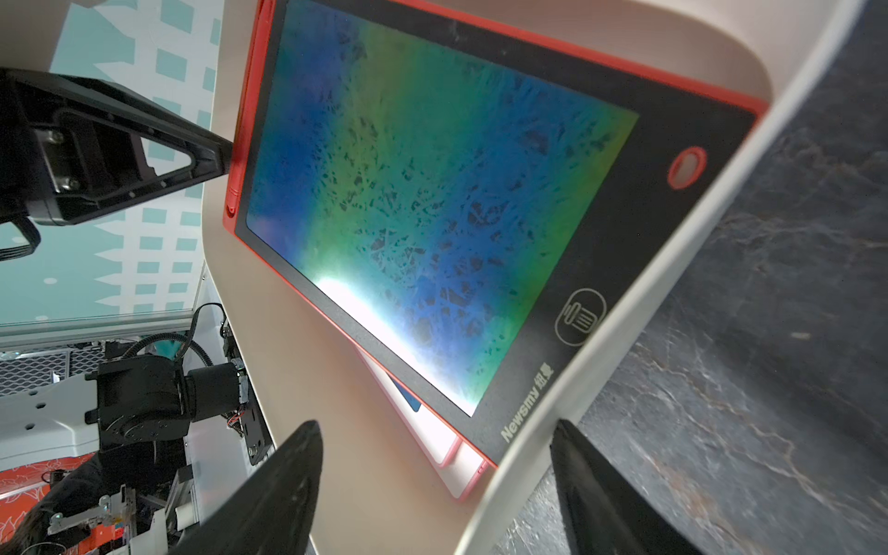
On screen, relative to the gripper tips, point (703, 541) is lower.
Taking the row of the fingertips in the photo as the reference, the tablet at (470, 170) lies above it.
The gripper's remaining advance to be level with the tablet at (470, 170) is 6 cm.
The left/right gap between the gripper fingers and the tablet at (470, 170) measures 1 cm to the right.
